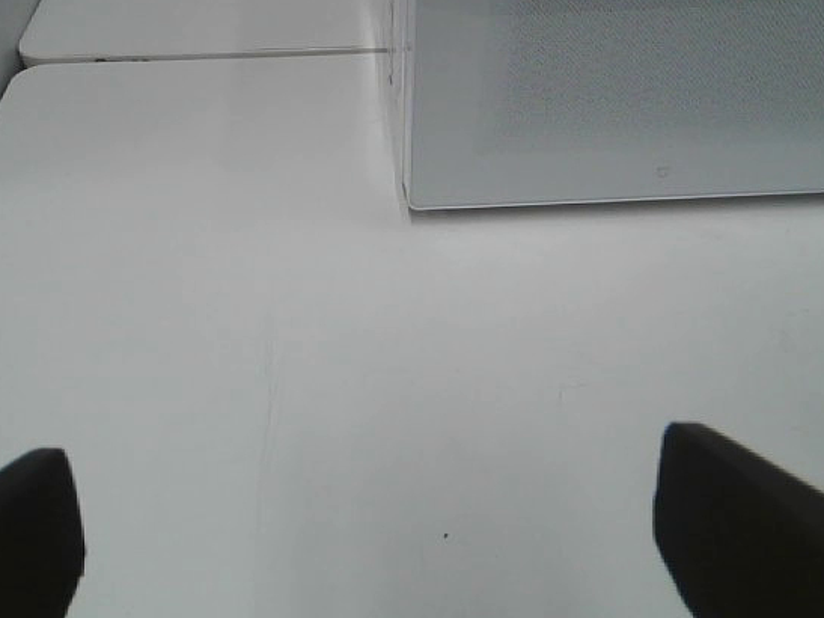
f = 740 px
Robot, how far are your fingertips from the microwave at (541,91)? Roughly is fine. 39 centimetres in a straight line.
